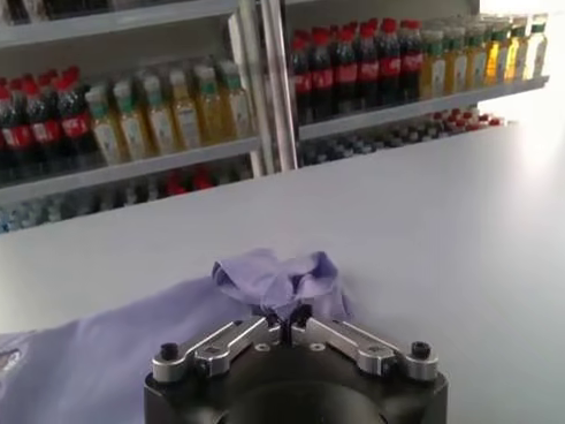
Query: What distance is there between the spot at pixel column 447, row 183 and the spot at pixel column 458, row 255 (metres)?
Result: Around 0.164m, point to point.
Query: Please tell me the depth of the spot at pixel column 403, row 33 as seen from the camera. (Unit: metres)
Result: Its depth is about 1.120m.
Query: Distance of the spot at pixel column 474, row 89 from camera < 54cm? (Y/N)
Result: N
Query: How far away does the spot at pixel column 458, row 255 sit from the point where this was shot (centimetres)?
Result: Looks like 35.1cm.
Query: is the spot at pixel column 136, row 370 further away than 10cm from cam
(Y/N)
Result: Y
